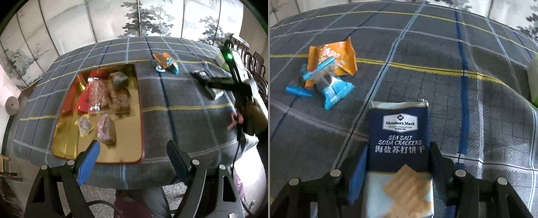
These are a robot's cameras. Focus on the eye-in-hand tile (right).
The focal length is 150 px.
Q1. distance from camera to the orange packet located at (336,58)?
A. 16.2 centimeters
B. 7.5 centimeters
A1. A.

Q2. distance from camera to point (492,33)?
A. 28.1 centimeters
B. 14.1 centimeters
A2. A.

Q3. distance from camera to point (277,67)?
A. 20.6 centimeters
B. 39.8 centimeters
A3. A.

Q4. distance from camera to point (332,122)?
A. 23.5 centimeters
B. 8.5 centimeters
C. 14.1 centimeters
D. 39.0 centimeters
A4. C.

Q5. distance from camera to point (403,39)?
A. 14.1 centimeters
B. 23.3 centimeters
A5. B.

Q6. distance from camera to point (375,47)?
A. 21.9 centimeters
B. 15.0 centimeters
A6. A.

